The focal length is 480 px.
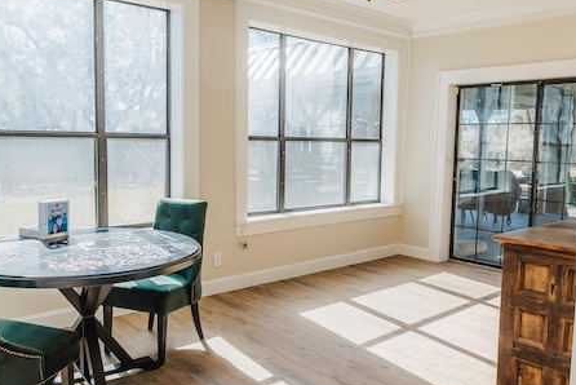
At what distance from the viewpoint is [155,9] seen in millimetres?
3835

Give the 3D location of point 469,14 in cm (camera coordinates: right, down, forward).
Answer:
(189, -186, 514)

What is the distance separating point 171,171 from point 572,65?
377 cm

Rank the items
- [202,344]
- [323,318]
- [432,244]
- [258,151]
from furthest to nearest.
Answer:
[432,244] → [258,151] → [323,318] → [202,344]

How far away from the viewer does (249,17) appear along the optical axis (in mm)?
4205

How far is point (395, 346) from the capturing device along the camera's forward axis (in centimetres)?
331

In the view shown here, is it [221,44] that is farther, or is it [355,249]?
[355,249]

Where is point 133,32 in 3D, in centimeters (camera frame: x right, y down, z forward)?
(-124, -128, 374)

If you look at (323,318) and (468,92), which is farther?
(468,92)

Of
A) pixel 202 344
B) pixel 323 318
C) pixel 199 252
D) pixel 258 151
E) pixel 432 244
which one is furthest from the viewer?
pixel 432 244

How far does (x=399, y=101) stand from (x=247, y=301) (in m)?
3.09

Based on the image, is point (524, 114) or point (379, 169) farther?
point (379, 169)

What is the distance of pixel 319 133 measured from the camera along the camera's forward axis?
5.27 metres

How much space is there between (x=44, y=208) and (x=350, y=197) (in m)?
3.67

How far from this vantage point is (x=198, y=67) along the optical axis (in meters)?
3.89

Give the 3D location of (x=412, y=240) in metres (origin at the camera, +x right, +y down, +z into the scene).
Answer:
(1.48, 0.57, 5.91)

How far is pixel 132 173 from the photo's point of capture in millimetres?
3811

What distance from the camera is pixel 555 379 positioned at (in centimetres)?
240

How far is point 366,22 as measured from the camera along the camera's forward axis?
511cm

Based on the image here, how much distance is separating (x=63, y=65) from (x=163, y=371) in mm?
2268

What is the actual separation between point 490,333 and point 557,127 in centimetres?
240

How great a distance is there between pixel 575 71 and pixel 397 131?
1.85 metres

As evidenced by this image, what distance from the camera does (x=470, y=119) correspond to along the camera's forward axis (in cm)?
547
